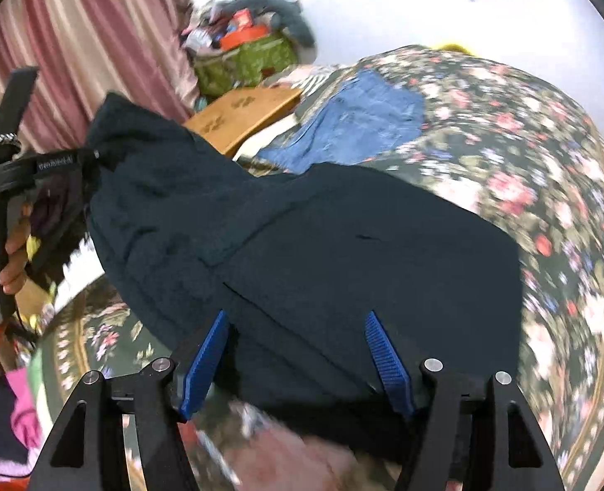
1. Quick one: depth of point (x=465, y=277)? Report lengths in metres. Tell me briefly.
Roughly 0.147 meters from the viewpoint.
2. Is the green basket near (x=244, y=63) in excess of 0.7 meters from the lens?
yes
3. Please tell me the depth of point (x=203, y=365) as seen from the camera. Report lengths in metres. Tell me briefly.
Looks like 0.079 meters.
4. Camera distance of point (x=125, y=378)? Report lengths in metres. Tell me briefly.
Depth: 0.064 meters.
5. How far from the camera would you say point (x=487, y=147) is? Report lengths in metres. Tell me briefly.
Approximately 0.247 meters.
